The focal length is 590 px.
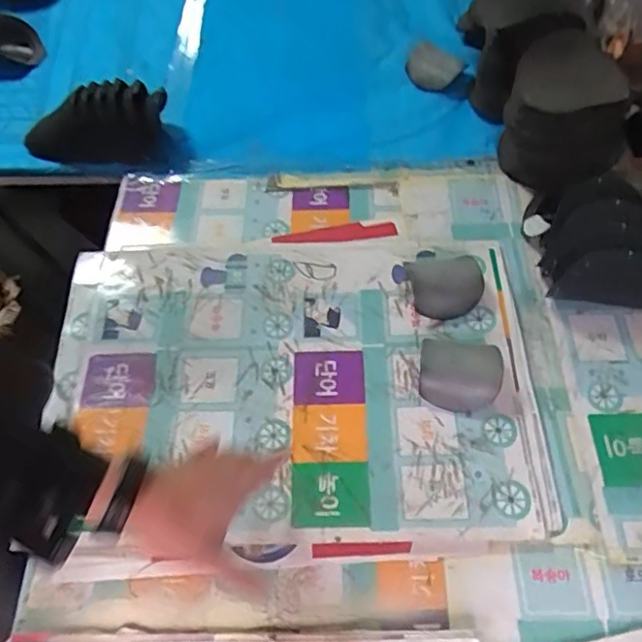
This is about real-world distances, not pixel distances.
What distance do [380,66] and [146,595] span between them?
96.4 cm

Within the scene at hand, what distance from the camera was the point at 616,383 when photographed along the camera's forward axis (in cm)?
71.3

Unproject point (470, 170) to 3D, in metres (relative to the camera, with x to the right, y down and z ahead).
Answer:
(0.232, -0.234, 0.909)

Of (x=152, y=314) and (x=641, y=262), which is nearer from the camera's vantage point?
(x=641, y=262)

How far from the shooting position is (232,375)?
73.0 centimetres

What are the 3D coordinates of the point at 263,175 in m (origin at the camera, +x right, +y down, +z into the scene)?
(-0.091, -0.229, 0.920)

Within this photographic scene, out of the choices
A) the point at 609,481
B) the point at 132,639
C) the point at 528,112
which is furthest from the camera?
the point at 528,112

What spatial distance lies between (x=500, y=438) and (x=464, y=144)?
1.617 feet

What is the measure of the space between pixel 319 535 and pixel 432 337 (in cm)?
28.4

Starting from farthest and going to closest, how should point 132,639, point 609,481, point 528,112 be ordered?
point 528,112
point 609,481
point 132,639

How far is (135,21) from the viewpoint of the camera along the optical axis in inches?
46.26

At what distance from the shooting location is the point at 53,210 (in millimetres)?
1558

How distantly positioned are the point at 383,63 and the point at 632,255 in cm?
63.1

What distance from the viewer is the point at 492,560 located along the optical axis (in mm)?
614

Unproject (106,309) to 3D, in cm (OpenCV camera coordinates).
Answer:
(-28.9, -1.5, 78.9)

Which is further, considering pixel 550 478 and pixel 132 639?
pixel 550 478

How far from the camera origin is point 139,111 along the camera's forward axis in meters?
0.933

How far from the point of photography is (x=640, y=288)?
72.2cm

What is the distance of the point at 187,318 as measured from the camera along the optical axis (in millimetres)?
770

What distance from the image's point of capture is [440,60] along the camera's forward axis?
1.012 meters

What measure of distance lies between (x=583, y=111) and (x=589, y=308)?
0.839 feet

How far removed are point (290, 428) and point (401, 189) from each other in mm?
408

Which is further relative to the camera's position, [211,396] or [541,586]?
[211,396]
